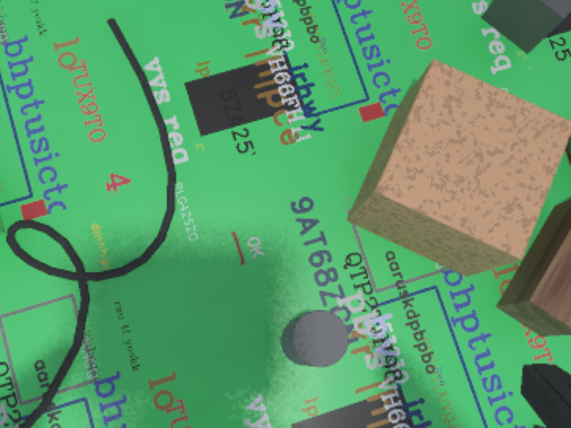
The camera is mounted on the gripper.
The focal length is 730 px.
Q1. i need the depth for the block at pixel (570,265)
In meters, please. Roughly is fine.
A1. Depth: 0.38 meters.

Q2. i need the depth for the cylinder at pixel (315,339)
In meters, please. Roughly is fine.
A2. Depth: 0.35 meters.

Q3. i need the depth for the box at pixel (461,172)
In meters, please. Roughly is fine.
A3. Depth: 0.35 meters.

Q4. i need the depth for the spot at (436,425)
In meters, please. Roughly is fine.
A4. Depth: 0.41 meters.

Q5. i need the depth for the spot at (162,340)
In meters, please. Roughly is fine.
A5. Depth: 0.40 meters.

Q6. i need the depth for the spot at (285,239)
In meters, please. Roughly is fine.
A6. Depth: 0.42 meters.

